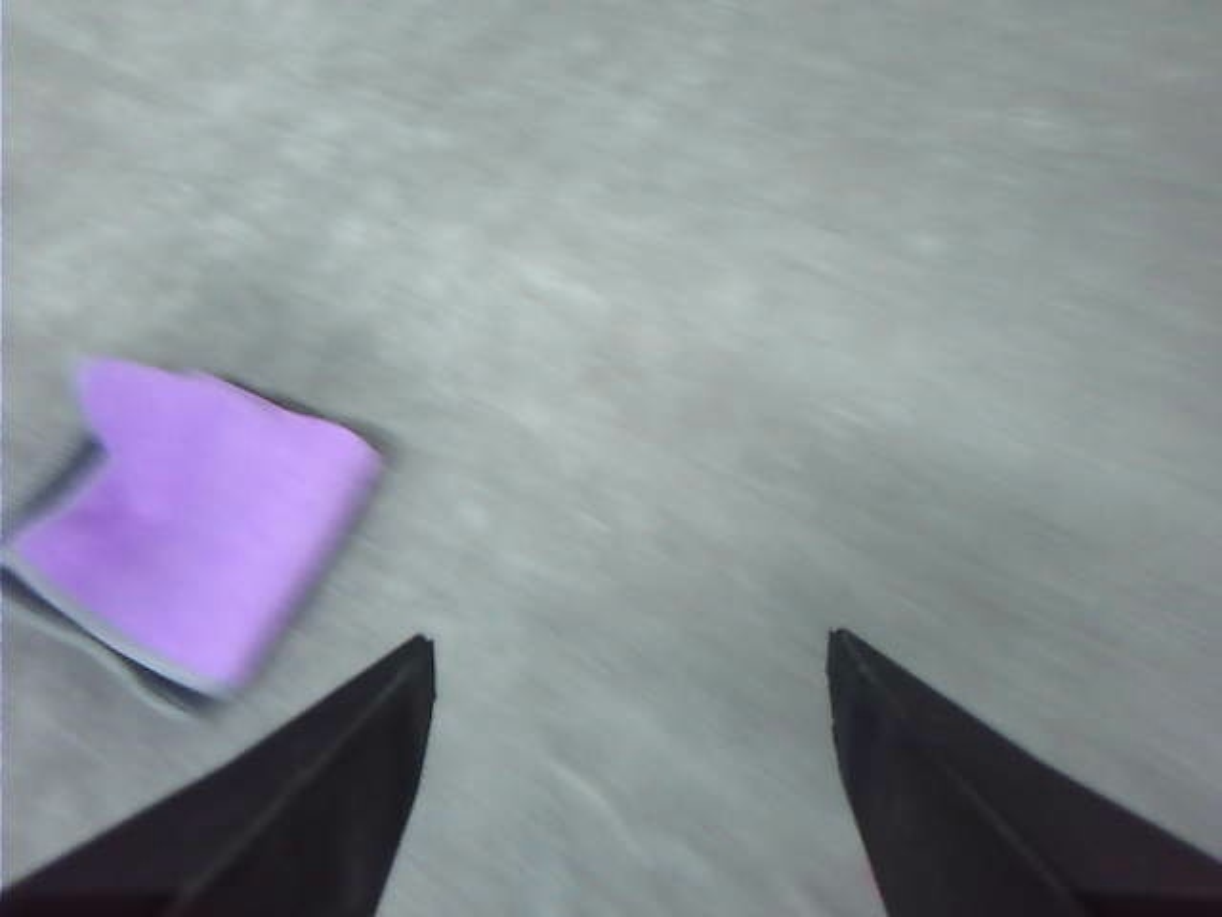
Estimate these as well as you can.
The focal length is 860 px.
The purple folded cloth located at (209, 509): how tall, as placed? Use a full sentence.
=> As it sits, the purple folded cloth located at (209, 509) is 0.7in tall.
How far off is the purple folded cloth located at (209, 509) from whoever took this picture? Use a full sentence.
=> The purple folded cloth located at (209, 509) lies at roughly 14.0in from the camera.
